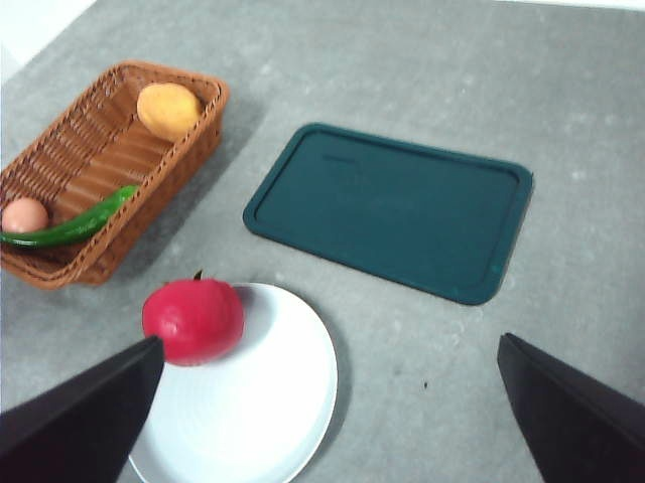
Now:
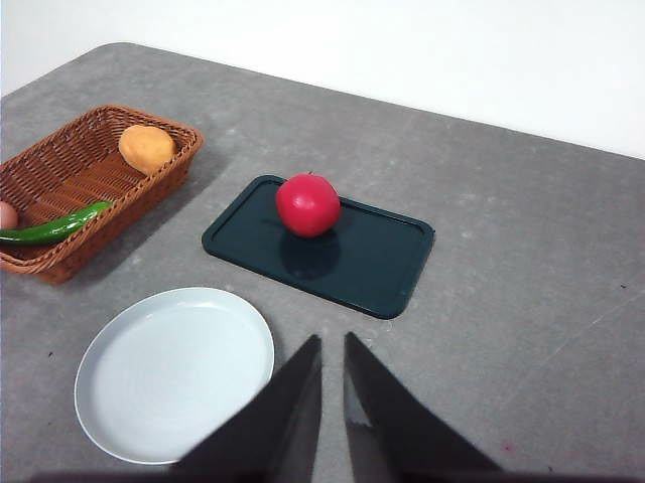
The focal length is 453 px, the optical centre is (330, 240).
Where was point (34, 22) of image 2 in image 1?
out of view
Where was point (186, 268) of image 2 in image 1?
[230, 254]
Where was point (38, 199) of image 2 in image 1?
[67, 186]
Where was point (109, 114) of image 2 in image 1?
[125, 73]
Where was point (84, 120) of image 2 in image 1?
[98, 85]
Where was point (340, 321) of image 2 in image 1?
[414, 311]
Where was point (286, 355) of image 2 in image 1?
[352, 361]
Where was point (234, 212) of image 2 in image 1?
[277, 178]
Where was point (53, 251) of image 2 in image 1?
[78, 259]
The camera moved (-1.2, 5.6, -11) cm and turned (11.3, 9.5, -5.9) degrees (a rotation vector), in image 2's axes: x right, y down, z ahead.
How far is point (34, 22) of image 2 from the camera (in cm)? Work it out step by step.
In image 1: out of view, so can't triangulate
Estimated depth: about 100.5 cm
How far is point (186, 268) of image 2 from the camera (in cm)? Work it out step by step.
In image 1: (230, 254)
Lens distortion: small
With the camera's turn undone = (230, 254) rotated by (-11.3, -9.5, 5.9) degrees = (138, 333)
Shift in y = 333 - 268 = 65 px
Pixels from centre = 333 - 240 = 93 px
Depth = (focal length * move down - pixels from centre * move ahead) / shift = (453 * 5.6 - 93 * (-11)) / 65 = (2536.8 - (-1023)) / 65 = 3559.8 / 65 = 54.8 cm
